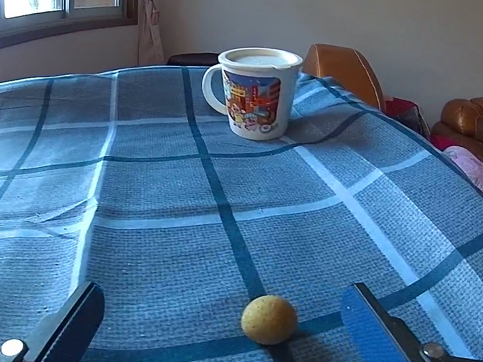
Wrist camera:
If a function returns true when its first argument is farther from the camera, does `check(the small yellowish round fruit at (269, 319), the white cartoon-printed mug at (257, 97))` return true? no
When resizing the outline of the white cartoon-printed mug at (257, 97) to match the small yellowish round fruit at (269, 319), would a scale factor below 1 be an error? no
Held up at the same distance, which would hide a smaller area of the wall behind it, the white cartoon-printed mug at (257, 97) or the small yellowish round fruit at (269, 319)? the small yellowish round fruit
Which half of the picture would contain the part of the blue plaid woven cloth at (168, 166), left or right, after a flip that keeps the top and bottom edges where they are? right
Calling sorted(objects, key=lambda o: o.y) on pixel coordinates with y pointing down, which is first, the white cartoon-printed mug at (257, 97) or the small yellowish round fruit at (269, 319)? the white cartoon-printed mug
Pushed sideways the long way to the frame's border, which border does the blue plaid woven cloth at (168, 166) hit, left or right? right
